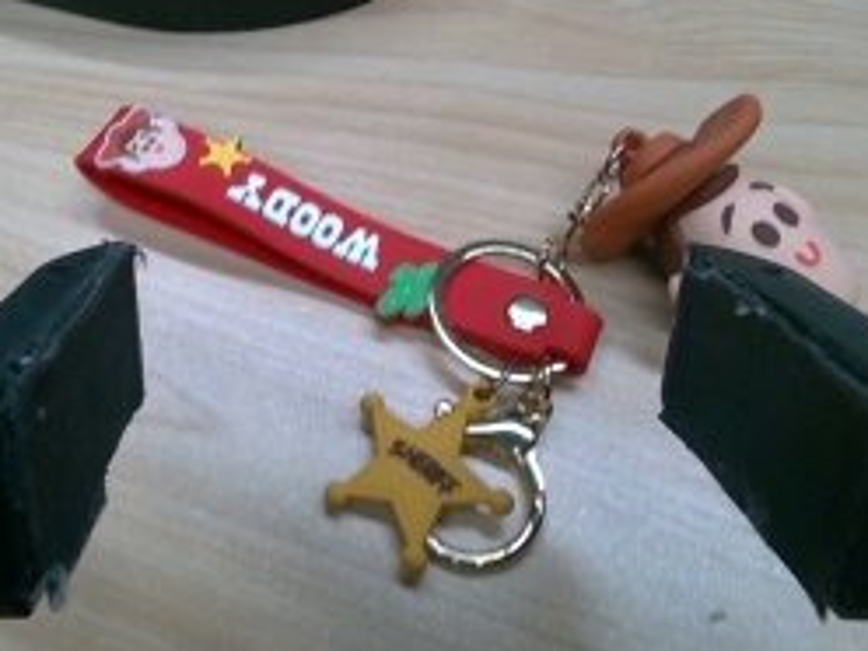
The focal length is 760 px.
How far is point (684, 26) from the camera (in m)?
0.20
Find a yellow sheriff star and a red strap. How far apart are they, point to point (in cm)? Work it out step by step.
Yellow sheriff star: pixel (418, 477), depth ≈ 12.3 cm
Red strap: pixel (176, 173), depth ≈ 15.3 cm
Difference in the image plane ≈ 6.9 cm
Depth difference = 15.3 − 12.3 = 3.0 cm
Distance = √(difference in the image plane² + depth difference²) = √(6.9² + 3.0²) = 7.5 cm
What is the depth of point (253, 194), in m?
0.15
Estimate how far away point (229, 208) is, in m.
0.15
